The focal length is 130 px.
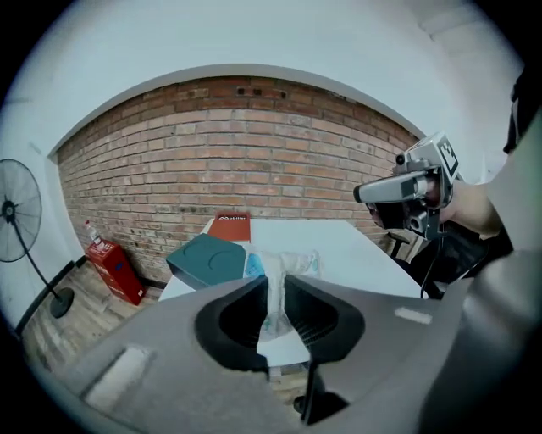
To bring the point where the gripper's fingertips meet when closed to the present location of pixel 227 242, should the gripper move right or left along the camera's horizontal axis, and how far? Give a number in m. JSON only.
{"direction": "left", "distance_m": 0.146}

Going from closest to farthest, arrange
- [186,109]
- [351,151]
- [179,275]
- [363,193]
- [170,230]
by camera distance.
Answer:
[363,193] → [179,275] → [186,109] → [351,151] → [170,230]

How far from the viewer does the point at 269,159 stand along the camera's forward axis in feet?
1.920

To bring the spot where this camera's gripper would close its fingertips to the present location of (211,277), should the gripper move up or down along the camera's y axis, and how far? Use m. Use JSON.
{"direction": "down", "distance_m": 0.086}

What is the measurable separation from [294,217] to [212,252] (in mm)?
494

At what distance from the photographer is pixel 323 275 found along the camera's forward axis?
35.9cm

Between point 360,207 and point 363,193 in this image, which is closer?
point 363,193

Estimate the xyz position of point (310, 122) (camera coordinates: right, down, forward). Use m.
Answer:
(0.181, -0.446, 0.528)

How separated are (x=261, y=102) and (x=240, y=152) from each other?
0.255m

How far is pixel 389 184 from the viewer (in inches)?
5.01

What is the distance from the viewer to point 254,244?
1.602 feet

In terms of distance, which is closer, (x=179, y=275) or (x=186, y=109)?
(x=179, y=275)

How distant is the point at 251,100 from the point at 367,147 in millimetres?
667

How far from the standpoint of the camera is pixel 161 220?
641mm

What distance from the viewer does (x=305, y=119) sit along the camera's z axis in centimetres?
52.1

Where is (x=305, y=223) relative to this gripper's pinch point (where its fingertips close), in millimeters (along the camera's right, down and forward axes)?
(169, -6, 576)

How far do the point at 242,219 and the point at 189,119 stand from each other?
556 mm

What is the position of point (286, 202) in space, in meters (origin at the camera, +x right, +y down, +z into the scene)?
(0.074, -0.067, 0.678)

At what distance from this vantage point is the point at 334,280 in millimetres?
343

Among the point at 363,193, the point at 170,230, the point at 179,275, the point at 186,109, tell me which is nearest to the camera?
the point at 363,193

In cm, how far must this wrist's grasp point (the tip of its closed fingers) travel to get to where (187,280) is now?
29.8

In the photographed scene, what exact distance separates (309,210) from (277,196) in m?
0.206

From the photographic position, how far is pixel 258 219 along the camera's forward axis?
68.9 centimetres

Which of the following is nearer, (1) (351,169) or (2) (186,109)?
(2) (186,109)

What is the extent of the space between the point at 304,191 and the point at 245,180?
31.3 cm

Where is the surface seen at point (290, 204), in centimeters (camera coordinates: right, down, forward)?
(9.3, -5.4, 68.6)

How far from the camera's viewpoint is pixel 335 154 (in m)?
0.599
